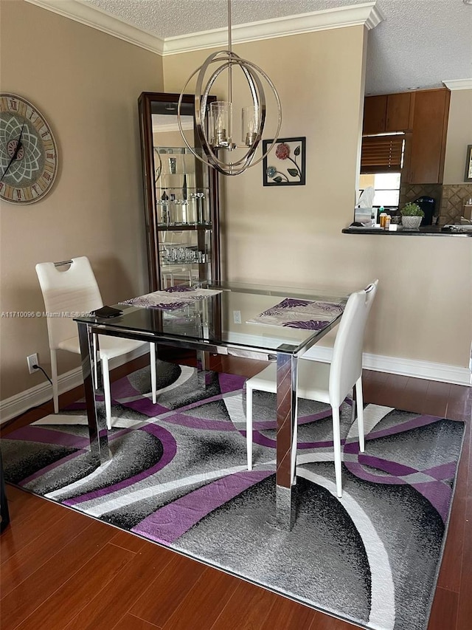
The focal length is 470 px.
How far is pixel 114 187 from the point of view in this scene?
364 cm

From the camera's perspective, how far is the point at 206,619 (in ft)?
5.06

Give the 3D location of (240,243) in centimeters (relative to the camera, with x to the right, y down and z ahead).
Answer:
(4, -62, 407)

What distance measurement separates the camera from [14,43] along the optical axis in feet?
9.04

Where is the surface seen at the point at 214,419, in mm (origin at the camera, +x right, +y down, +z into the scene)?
(-128, 637, 2869)

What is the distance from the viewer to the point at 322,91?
3.48 metres

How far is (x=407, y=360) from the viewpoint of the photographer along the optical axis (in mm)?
3570

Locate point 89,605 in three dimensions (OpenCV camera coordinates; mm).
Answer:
(-496, 984, 1598)

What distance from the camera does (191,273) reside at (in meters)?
3.97

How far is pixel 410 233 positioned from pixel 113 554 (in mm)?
2704

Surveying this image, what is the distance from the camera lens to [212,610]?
5.16 ft

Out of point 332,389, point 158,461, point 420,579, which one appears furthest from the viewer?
point 158,461

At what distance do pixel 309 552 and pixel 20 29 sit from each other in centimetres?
318

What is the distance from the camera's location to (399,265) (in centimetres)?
346

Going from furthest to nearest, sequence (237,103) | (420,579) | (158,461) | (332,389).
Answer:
1. (237,103)
2. (158,461)
3. (332,389)
4. (420,579)

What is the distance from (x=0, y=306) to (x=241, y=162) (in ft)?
5.62

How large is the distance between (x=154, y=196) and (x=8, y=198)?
1152 millimetres

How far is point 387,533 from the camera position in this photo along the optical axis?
192 centimetres

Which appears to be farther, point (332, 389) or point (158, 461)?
point (158, 461)

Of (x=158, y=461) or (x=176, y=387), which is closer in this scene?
(x=158, y=461)

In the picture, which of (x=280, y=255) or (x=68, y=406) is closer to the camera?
(x=68, y=406)

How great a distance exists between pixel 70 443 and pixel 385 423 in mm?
1824

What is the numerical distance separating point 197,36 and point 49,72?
1.33 m
